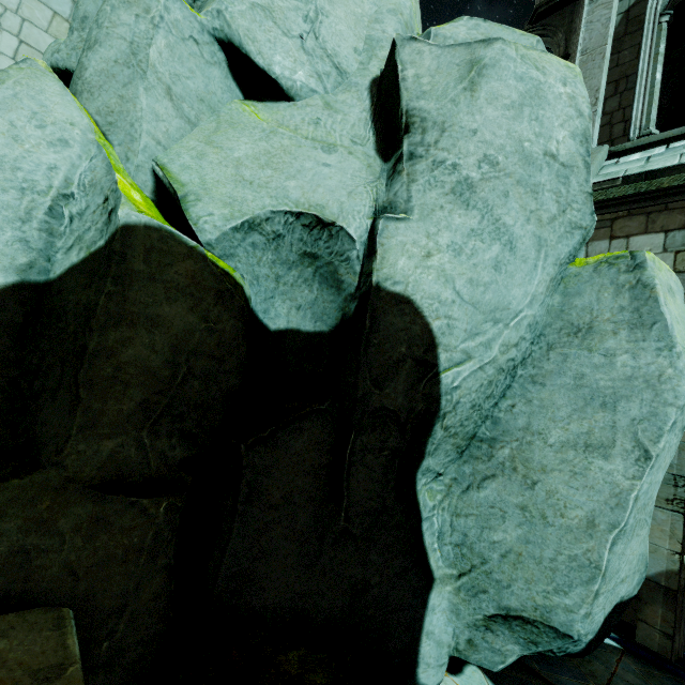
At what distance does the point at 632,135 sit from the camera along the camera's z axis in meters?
6.17

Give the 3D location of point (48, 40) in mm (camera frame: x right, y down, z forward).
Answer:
(-5341, -5497, 6227)

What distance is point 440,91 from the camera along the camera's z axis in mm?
2928

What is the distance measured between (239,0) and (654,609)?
778 centimetres

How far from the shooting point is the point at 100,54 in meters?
2.62

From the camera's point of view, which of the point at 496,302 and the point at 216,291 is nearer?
the point at 216,291

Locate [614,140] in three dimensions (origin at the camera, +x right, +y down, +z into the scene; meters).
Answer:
(5.13, -3.80, 6.45)

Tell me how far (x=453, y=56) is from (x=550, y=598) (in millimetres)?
4544

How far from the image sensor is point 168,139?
9.24 ft

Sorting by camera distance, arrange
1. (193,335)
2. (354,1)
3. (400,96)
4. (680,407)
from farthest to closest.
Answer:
(354,1), (400,96), (680,407), (193,335)

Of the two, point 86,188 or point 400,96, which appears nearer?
point 86,188

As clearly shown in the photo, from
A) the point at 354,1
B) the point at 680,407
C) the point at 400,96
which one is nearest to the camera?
the point at 680,407

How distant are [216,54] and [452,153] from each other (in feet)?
7.41

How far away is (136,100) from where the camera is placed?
2637mm

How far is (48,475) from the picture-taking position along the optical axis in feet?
6.46

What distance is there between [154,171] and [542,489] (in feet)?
13.2

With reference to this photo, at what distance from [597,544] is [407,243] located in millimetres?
2677

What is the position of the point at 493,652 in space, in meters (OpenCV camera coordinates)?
(1.21, 2.48, 2.75)

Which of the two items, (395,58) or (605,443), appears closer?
(605,443)

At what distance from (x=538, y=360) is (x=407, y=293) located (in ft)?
4.52

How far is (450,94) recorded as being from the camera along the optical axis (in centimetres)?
287

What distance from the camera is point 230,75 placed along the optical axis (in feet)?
10.4

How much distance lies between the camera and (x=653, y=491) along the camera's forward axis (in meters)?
2.69
